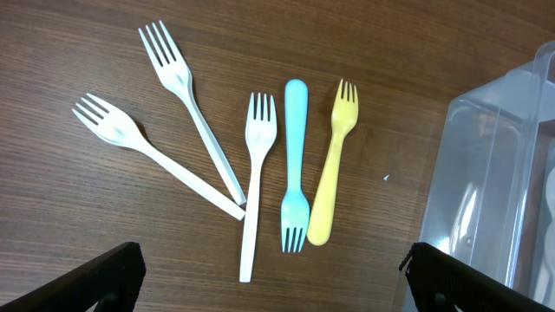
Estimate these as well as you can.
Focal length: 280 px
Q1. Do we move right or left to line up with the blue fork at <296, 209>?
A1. right

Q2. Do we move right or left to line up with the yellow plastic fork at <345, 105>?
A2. right

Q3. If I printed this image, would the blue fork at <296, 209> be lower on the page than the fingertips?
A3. No.

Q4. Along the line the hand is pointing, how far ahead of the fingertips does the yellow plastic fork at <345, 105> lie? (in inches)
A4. 7.4

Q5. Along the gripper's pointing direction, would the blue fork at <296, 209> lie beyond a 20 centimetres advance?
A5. No.

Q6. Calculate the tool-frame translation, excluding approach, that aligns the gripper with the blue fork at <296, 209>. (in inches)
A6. 0.7 right; 3.0 down

